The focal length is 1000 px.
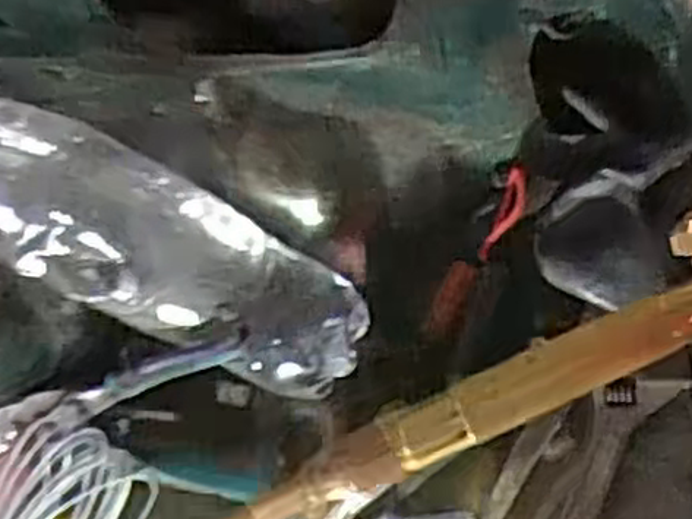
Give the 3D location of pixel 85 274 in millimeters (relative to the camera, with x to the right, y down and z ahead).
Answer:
(-167, 13, 697)

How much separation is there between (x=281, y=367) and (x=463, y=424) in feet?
1.040

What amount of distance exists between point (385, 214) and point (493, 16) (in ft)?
0.605

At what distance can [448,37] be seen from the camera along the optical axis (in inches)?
27.06

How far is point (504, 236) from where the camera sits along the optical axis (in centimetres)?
77.1

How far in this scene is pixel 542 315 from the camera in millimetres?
756

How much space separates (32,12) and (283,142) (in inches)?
6.96

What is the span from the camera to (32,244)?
68.4 cm

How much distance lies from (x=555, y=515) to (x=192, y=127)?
0.379m

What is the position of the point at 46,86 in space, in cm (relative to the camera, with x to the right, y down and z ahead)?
(-19.7, -11.2, 74.0)

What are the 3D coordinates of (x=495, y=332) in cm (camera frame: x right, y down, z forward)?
(11.4, 5.6, 75.5)

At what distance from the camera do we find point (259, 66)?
713mm

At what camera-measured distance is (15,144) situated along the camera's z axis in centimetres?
70.3

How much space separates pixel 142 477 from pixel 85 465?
3.9cm

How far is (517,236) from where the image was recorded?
76.9 cm

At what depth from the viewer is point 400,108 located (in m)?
0.748

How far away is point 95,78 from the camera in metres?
0.735
